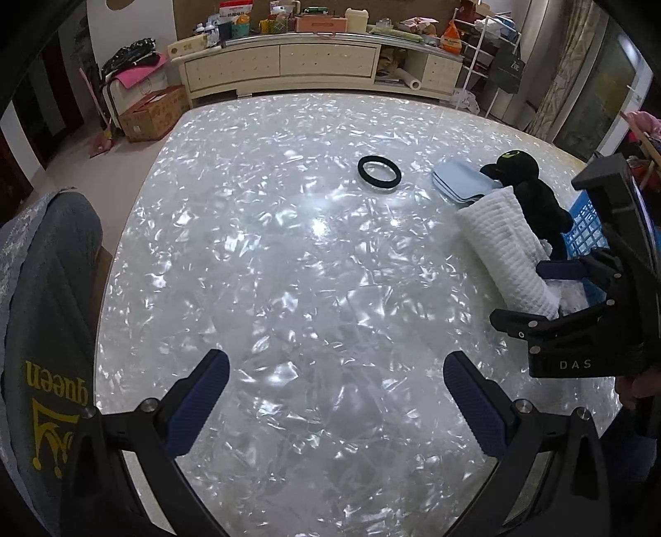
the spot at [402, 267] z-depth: 197 millimeters
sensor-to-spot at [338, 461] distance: 129 millimeters
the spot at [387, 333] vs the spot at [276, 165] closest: the spot at [387, 333]
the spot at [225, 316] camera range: 166 millimeters
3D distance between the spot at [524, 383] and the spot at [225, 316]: 247 millimeters
